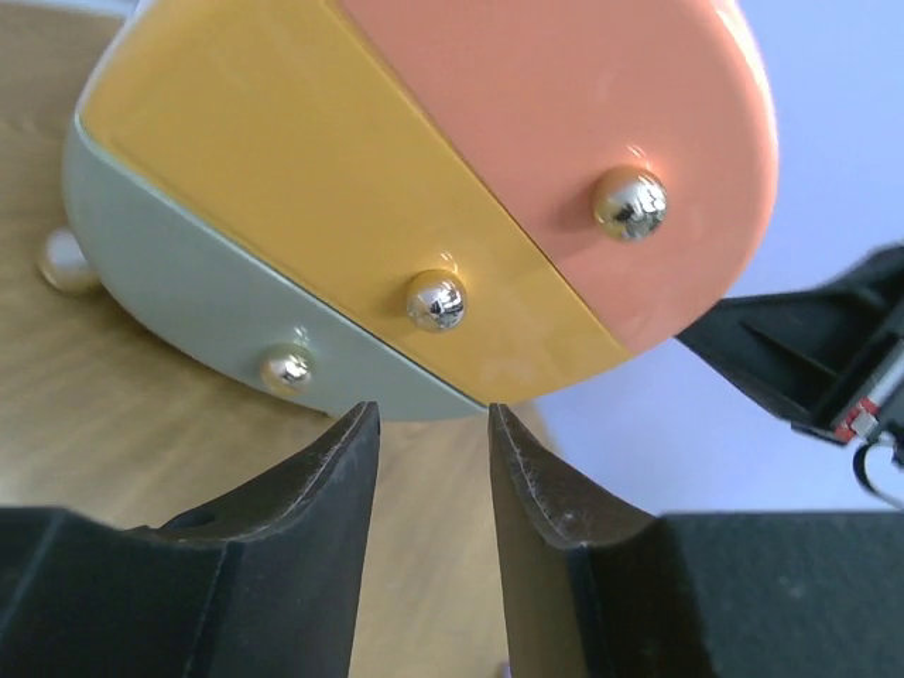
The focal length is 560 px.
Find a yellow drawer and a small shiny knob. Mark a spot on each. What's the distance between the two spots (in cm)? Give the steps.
Yellow drawer: pixel (256, 109), depth ~ 14.8 cm
Small shiny knob: pixel (629, 197), depth ~ 16.8 cm
Offset across the image ~ 10.8 cm
Depth offset = 16.8 - 14.8 = 2.0 cm
Straight-line distance = sqrt(offset across the image**2 + depth offset**2) = sqrt(10.8**2 + 2.0**2) = 11.0 cm
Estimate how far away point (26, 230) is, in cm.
22.2
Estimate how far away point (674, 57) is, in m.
0.14
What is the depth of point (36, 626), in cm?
3.4
